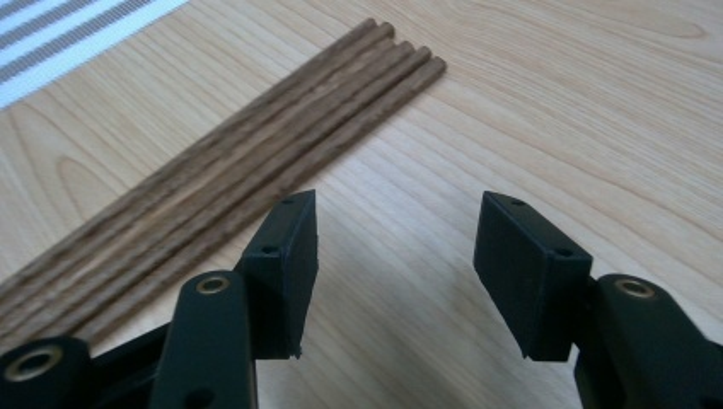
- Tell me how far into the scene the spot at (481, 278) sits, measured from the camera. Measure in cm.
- 10.3 centimetres
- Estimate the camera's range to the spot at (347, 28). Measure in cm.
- 17.1 centimetres
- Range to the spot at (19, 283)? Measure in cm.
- 11.4 centimetres
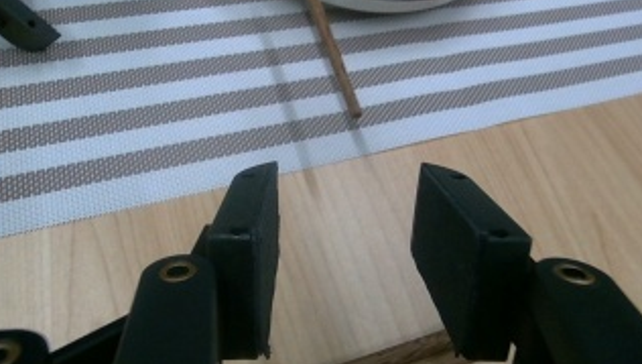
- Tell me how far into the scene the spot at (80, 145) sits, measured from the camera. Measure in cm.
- 18.3 centimetres
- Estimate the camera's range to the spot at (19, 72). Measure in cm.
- 19.3 centimetres
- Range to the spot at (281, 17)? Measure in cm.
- 23.7 centimetres
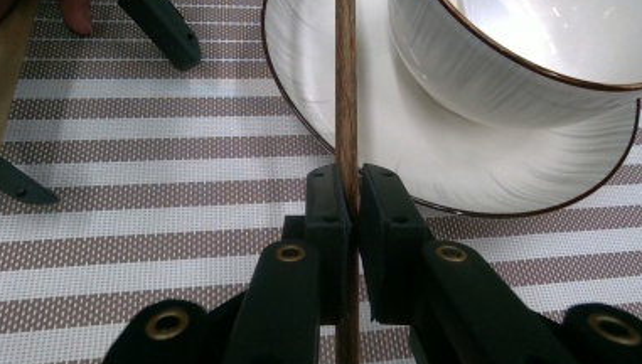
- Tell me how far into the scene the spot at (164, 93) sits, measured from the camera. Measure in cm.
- 17.6 centimetres
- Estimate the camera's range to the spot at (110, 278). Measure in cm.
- 14.1 centimetres
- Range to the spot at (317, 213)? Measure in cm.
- 7.9 centimetres
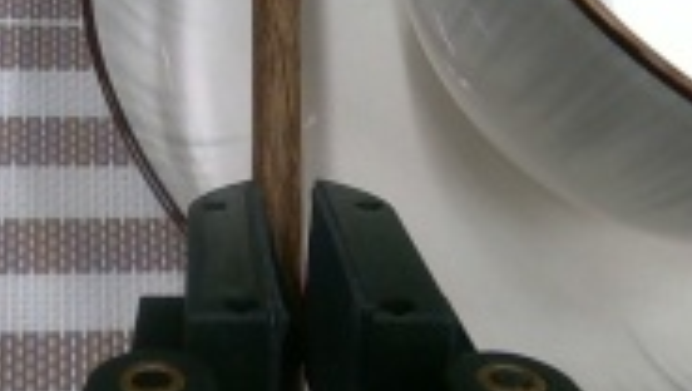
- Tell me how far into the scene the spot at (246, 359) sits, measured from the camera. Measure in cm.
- 7.4 centimetres
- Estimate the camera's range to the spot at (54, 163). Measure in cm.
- 15.7 centimetres
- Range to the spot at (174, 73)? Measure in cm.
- 15.7 centimetres
